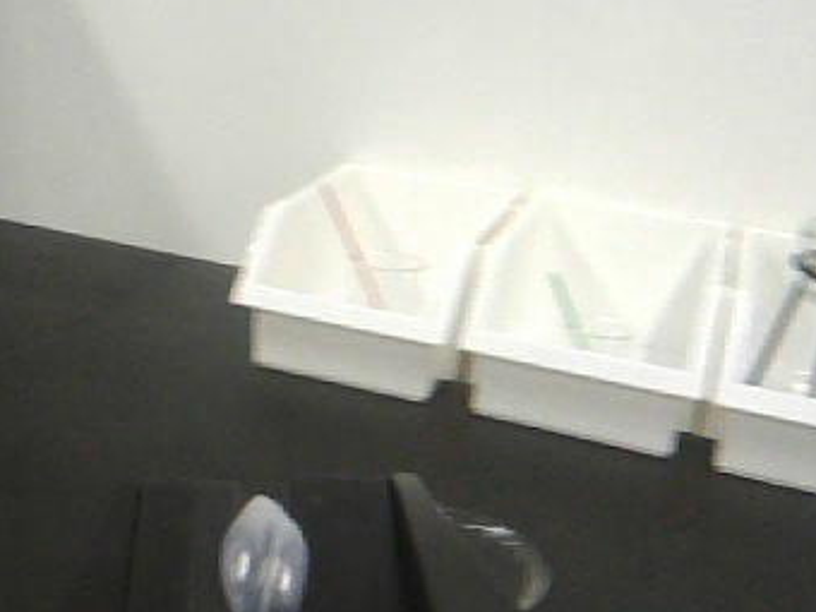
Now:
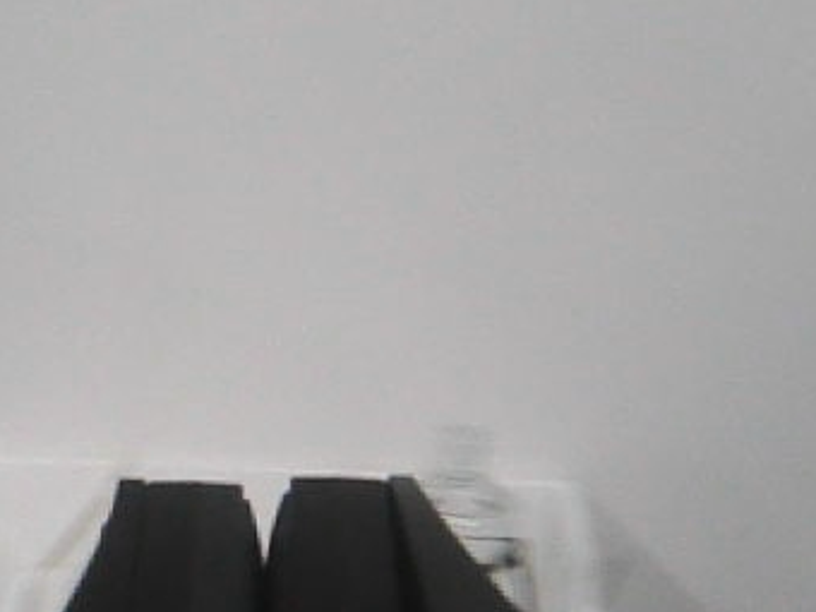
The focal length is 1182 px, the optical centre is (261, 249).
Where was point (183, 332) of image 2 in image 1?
[604, 76]
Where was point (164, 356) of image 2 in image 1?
[582, 96]
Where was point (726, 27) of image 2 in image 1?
out of view
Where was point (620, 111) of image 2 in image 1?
out of view
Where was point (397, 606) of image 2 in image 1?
on the gripper
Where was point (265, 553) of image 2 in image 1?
on the gripper
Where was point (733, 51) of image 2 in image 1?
out of view
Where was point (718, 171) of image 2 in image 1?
out of view
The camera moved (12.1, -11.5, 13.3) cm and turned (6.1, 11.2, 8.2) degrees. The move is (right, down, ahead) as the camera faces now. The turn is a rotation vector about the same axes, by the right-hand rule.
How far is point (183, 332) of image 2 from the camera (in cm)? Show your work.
Match in image 1: (604, 76)
Lens distortion: small
With the camera's turn undone = (604, 76) rotated by (-6.1, -11.2, -8.2) degrees = (344, 178)
Shift in x = 344 − 183 = 161 px
Pixels from centre = 344 − 261 = 83 px
Depth = (focal length × move right − pixels from centre × move ahead) / shift = (1182 × 12.1 − 83 × 13.3) / 161 = (14302.2 − 1103.9) / 161 = 13198.3 / 161 = 82.0 cm
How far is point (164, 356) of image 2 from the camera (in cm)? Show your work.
Match in image 1: (582, 96)
Lens distortion: small
With the camera's turn undone = (582, 96) rotated by (-6.1, -11.2, -8.2) degrees = (327, 199)
Shift in x = 327 − 164 = 163 px
Pixels from centre = 327 − 261 = 66 px
Depth = (focal length × move right − pixels from centre × move ahead) / shift = (1182 × 12.1 − 66 × 13.3) / 163 = (14302.2 − 877.8) / 163 = 13424.4 / 163 = 82.4 cm
